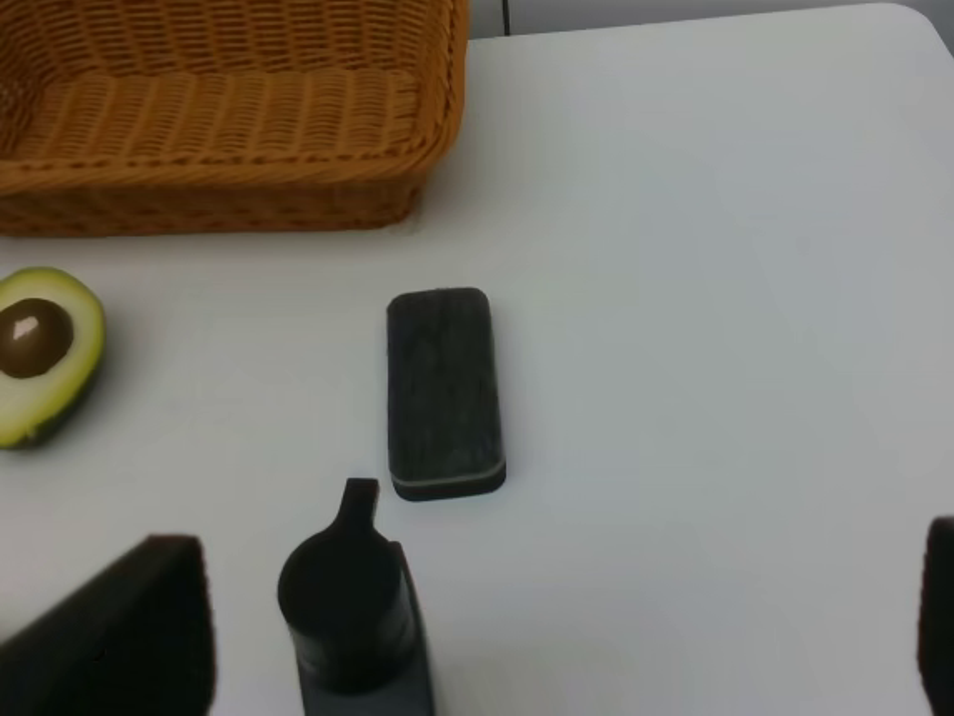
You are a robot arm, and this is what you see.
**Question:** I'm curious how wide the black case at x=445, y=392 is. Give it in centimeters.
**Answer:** approximately 4.8 cm

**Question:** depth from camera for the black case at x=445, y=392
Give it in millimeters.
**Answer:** approximately 447 mm

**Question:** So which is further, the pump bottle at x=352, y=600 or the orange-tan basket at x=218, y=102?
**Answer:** the orange-tan basket

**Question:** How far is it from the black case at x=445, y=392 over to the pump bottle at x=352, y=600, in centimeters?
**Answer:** approximately 19.9 cm

